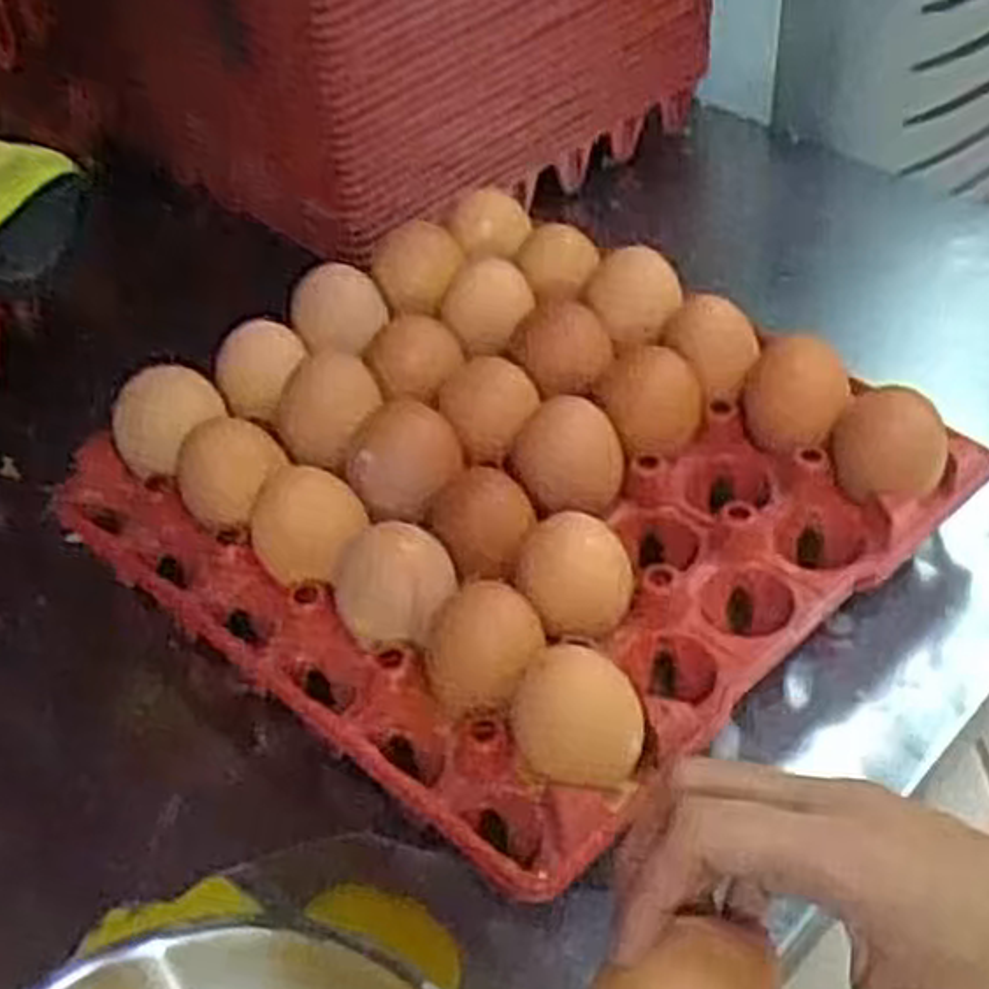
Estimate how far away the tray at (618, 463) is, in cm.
55.0
